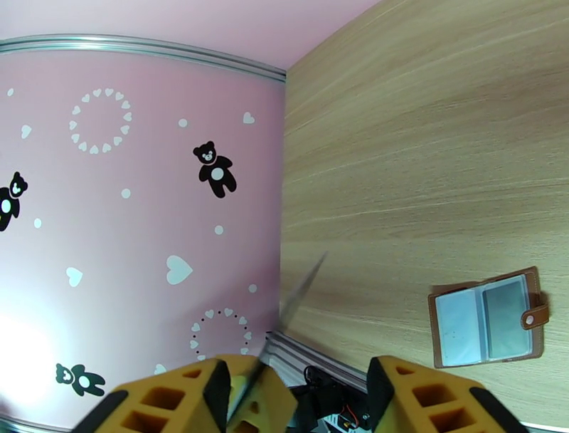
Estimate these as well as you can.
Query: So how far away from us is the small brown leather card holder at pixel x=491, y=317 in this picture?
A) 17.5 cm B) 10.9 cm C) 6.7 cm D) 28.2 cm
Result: D) 28.2 cm
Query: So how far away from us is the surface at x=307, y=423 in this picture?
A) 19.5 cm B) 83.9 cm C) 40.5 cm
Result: C) 40.5 cm
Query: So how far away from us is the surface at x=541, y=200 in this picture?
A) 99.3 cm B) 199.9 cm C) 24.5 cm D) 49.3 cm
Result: C) 24.5 cm
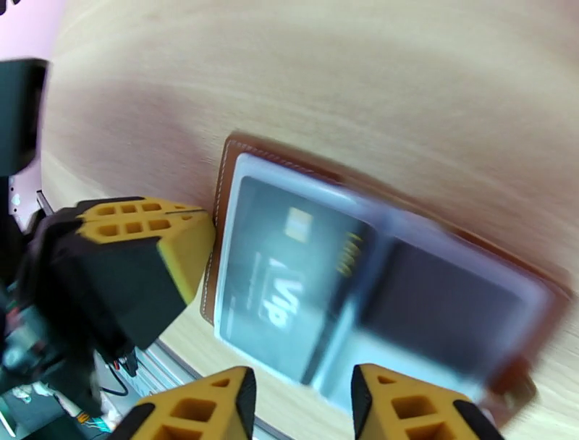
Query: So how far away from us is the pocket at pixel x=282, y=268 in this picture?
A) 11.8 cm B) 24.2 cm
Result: A) 11.8 cm
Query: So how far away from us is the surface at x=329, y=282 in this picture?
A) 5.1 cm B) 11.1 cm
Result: B) 11.1 cm
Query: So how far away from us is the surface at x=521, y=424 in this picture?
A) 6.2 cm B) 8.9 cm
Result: B) 8.9 cm
